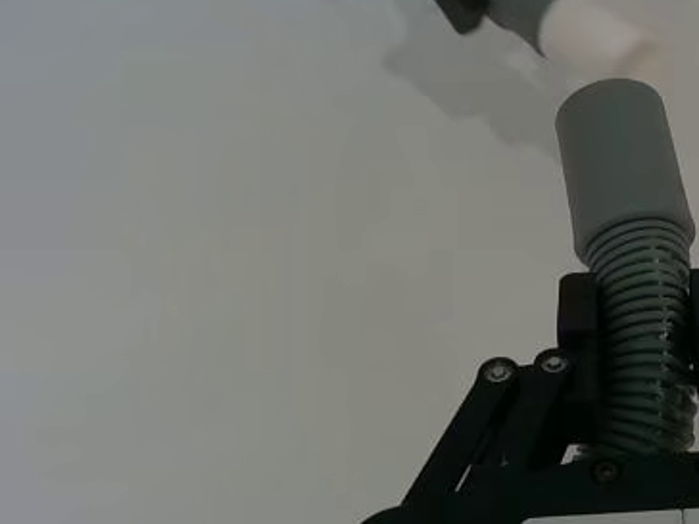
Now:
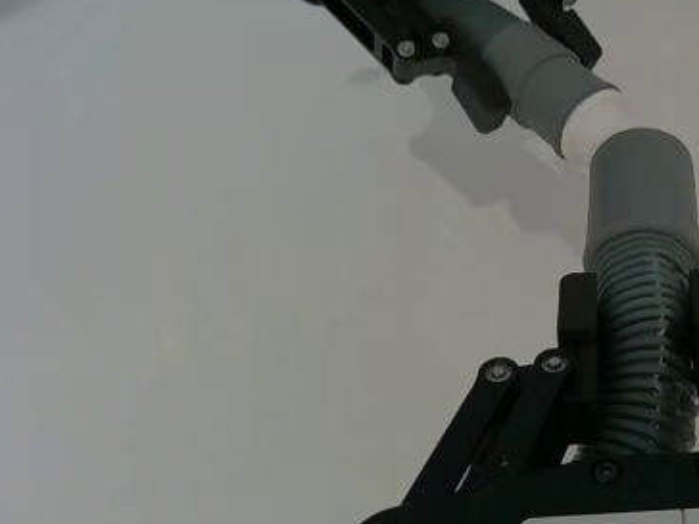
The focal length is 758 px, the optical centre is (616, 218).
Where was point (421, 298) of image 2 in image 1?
[399, 212]
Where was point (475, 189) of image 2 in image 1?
[454, 102]
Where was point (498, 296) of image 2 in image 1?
[480, 209]
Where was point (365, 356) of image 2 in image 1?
[341, 269]
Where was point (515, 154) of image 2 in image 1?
[497, 67]
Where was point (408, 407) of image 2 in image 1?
[386, 321]
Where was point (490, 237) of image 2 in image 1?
[471, 150]
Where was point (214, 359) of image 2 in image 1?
[182, 275]
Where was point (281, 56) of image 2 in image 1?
out of view
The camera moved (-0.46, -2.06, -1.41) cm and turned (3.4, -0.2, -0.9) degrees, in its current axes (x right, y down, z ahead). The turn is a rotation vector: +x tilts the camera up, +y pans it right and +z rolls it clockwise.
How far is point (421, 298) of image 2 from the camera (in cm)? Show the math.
Same point in image 1: (399, 212)
Lens distortion: small
Without the rotation = (399, 212) rotated by (-3.4, 0.2, 0.9) degrees = (401, 254)
Shift in y = 254 - 298 = -44 px
Pixels from centre = 254 - 218 = 36 px
Depth = (focal length × move down - pixels from centre × move ahead) / shift = (758 × (-2.06) - 36 × (-1.41)) / (-44) = (-1561.48 - (-50.76)) / (-44) = -1510.72 / (-44) = 34.3 cm
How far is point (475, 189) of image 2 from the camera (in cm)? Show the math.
Same point in image 1: (454, 102)
Lens distortion: small
Without the rotation = (454, 102) rotated by (-3.4, 0.2, 0.9) degrees = (459, 145)
Shift in y = 145 - 189 = -44 px
Pixels from centre = 145 - 218 = -73 px
Depth = (focal length × move down - pixels from centre × move ahead) / shift = (758 × (-2.06) - (-73) × (-1.41)) / (-44) = (-1561.48 - 102.93) / (-44) = -1664.41 / (-44) = 37.8 cm
